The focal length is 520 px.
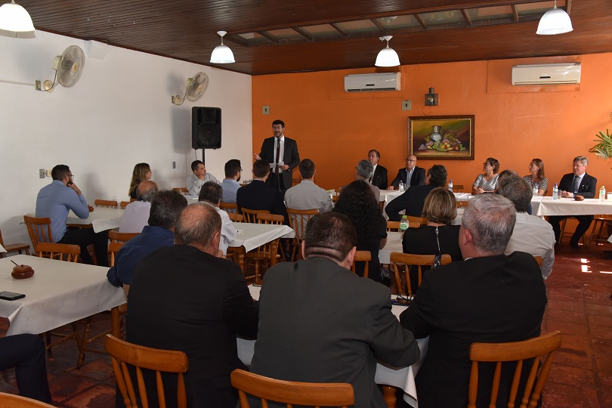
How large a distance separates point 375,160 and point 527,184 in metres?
5.64

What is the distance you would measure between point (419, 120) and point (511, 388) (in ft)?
26.8

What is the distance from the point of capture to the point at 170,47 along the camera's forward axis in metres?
7.98

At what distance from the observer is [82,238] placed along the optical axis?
5742 millimetres

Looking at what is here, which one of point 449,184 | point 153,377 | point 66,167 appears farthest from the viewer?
point 449,184

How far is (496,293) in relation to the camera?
77.9 inches

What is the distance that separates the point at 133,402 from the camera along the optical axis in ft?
6.63

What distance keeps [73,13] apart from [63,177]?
1.88 metres

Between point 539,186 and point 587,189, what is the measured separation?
0.68 meters

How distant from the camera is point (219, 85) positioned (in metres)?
10.1

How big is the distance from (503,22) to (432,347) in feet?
18.3

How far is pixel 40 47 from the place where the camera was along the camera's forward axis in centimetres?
662

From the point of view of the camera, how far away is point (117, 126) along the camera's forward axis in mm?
7781

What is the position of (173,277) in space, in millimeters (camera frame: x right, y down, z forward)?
(-530, 294, 2090)

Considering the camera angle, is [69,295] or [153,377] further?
[69,295]

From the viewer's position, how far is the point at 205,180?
814cm

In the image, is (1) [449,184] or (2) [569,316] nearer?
(2) [569,316]

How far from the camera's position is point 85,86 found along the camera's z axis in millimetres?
7238

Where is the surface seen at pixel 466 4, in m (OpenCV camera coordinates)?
(1.69, -2.11, 5.51)

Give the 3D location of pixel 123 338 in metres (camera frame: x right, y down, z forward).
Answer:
(-1.37, 1.00, 3.91)

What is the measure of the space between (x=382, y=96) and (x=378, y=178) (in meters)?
1.68

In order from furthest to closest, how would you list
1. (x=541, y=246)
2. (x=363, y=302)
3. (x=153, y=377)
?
1. (x=541, y=246)
2. (x=153, y=377)
3. (x=363, y=302)

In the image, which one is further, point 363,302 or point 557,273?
point 557,273
